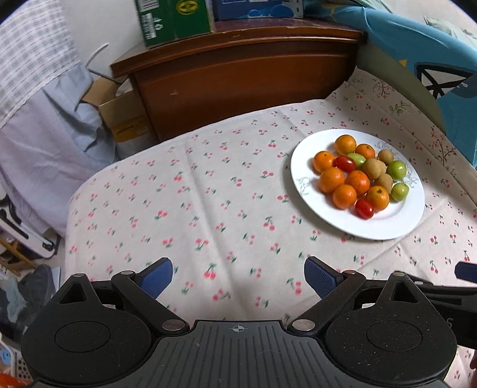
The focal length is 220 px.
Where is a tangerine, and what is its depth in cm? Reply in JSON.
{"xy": [331, 178], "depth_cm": 24.8}
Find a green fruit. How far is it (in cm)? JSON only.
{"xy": [399, 192], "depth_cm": 23.4}
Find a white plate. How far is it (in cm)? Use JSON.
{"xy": [393, 223], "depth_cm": 22.3}
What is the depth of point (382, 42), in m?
0.261
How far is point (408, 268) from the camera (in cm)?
19.3
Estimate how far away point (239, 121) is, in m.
0.383
